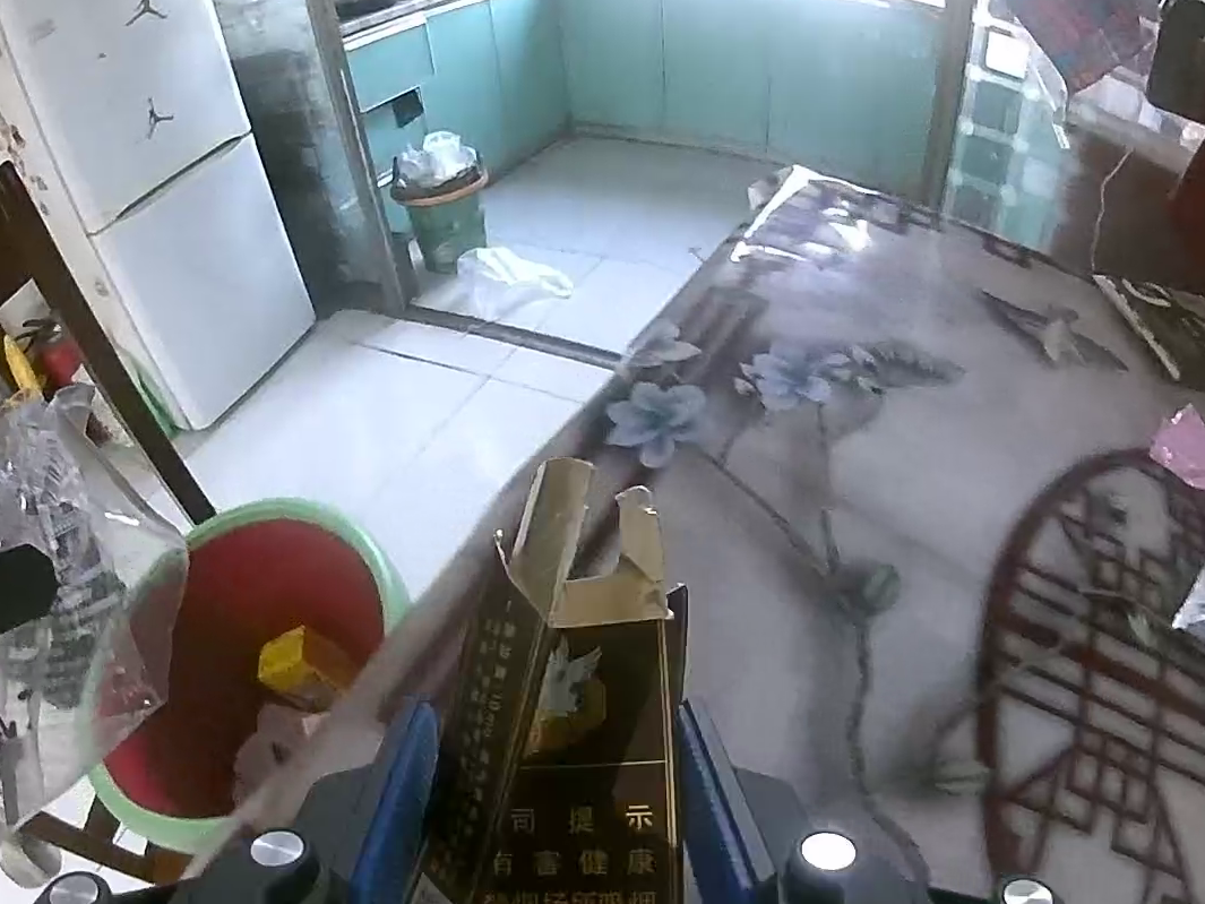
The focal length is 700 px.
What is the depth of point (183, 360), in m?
1.45
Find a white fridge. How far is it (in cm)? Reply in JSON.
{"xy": [118, 125], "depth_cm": 101.8}
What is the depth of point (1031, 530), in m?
0.31
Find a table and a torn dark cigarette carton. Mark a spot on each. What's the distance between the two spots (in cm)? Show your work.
Table: pixel (832, 489), depth ≈ 33.5 cm
Torn dark cigarette carton: pixel (571, 758), depth ≈ 9.7 cm
Offset in the image plane ≈ 15.3 cm
Depth offset = 33.5 - 9.7 = 23.8 cm
Distance = sqrt(offset in the image plane^2 + depth offset^2) = sqrt(15.3^2 + 23.8^2) = 28.3 cm
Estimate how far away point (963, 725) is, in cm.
25.2
